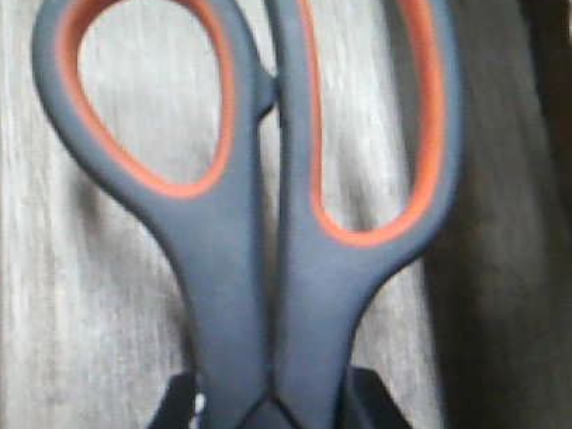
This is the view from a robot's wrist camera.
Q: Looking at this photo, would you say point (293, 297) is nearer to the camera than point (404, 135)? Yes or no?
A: Yes
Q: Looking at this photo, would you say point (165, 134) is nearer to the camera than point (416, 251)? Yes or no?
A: No
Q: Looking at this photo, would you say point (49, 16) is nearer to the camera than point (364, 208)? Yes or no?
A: Yes
